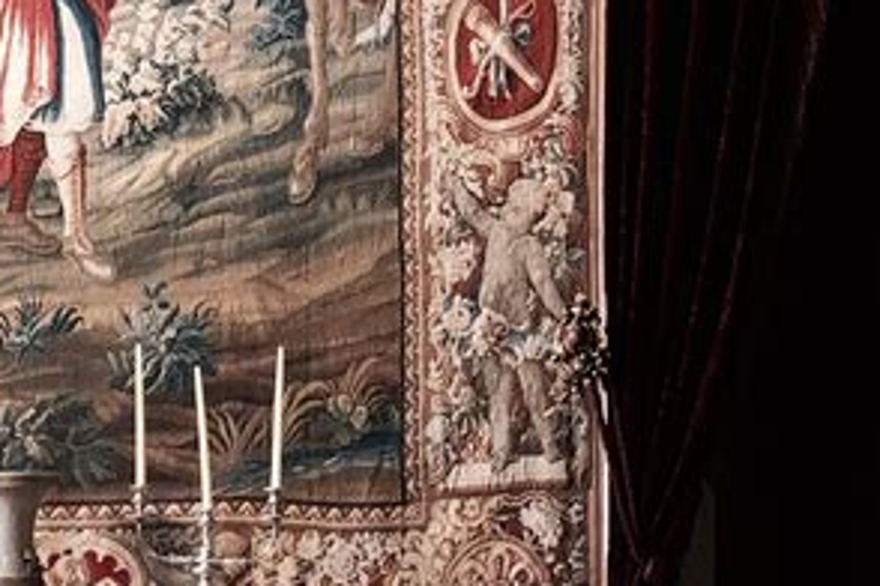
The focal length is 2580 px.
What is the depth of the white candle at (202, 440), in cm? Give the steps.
Endpoints: (199, 367), (207, 513)
True size ≈ 29.2 cm
Apparent size = √((207 - 199)² + (513 - 367)²) = 146 px
Depth = focal length · true size / apparent size = 2580 · 29.2 / 146 = 516.0 cm
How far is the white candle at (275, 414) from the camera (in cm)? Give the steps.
Endpoints: (281, 345), (274, 500)
True size ≈ 32.0 cm
Apparent size = √((281 - 274)² + (500 - 345)²) = 155 px
Depth = focal length · true size / apparent size = 2580 · 32.0 / 155 = 532.6 cm
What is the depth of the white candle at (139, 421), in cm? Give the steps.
Endpoints: (138, 342), (140, 497)
True size ≈ 32.5 cm
Apparent size = √((140 - 138)² + (497 - 342)²) = 155 px
Depth = focal length · true size / apparent size = 2580 · 32.5 / 155 = 541.0 cm
